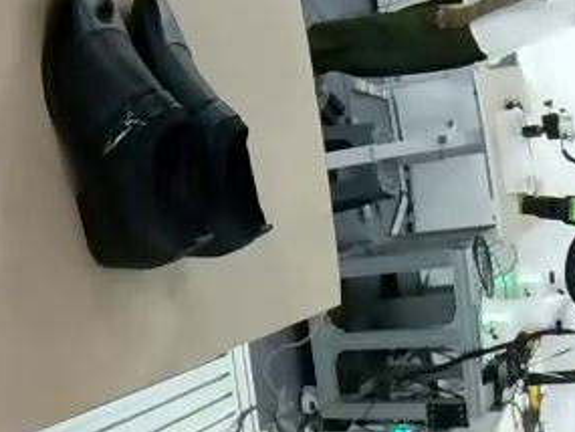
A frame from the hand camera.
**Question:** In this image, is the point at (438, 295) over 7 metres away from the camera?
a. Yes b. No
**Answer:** b.

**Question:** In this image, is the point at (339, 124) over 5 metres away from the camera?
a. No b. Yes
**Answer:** a.

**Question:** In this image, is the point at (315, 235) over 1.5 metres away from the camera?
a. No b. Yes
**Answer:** a.

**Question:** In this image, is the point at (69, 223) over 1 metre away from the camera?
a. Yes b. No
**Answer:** b.

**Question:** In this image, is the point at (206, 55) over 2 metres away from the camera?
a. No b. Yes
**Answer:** a.

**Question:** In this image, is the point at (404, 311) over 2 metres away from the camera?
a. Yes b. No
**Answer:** a.

